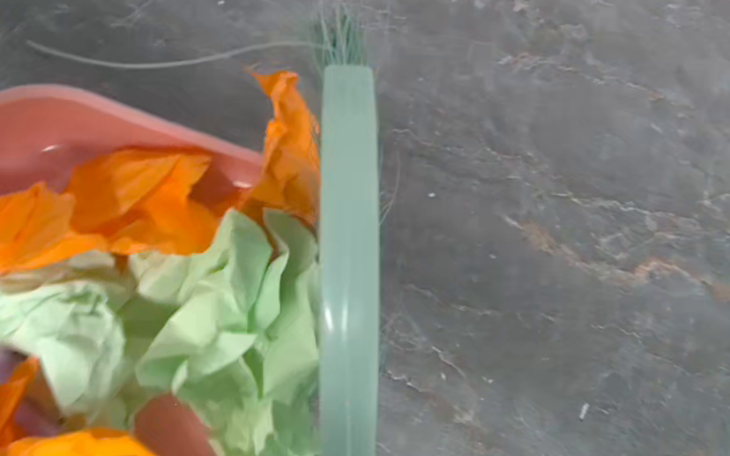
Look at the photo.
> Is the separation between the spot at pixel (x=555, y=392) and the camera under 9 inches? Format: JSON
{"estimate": false}
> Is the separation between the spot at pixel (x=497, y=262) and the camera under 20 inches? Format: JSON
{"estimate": true}
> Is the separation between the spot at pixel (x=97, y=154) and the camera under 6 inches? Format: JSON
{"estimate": false}
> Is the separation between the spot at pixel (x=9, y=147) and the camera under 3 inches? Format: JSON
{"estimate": false}
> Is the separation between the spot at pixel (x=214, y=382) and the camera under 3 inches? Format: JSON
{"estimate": false}
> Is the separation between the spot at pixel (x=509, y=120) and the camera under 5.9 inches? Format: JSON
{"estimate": false}
